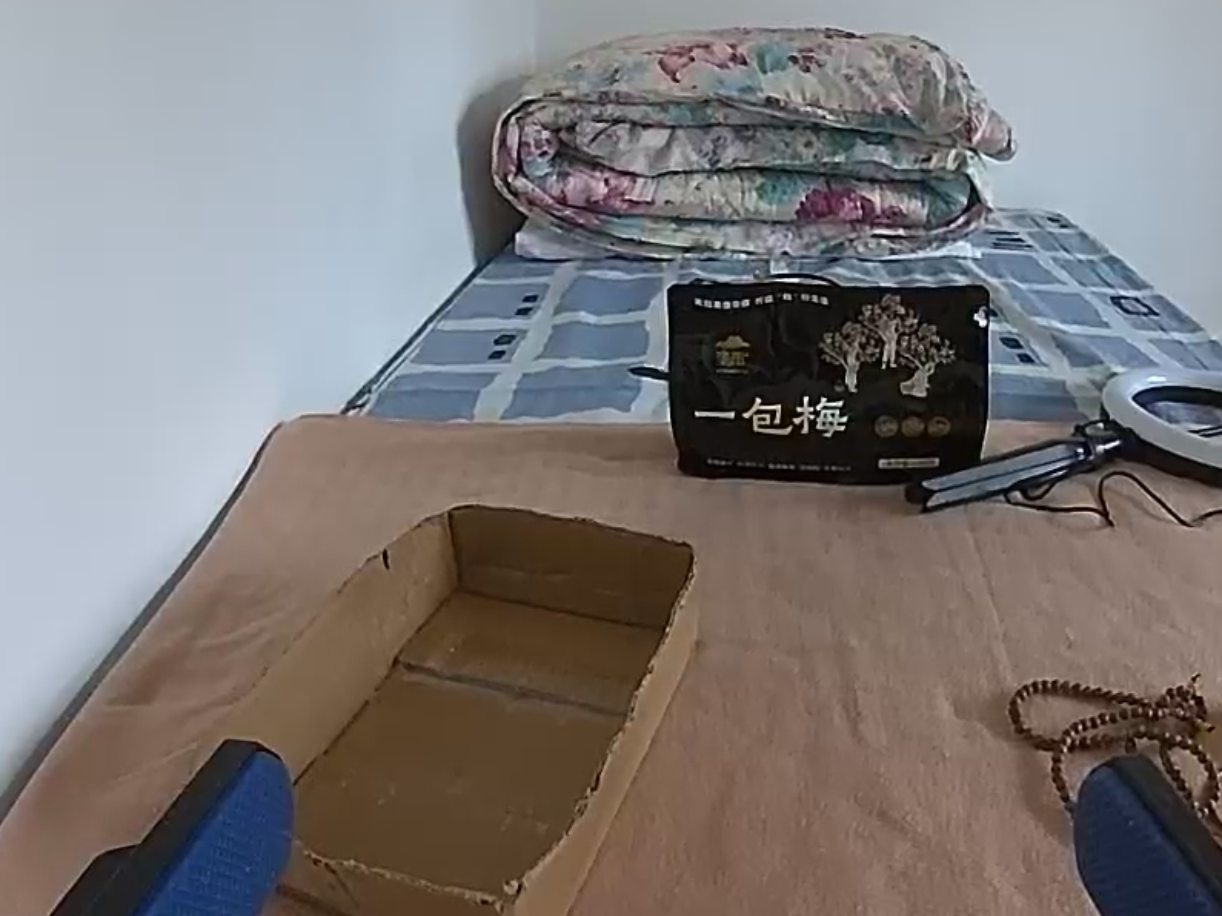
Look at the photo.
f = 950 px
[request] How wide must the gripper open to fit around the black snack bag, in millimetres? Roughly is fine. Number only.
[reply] 150
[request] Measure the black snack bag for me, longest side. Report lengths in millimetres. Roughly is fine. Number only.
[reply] 237
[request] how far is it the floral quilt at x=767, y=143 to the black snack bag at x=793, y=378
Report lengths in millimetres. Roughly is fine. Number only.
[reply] 725
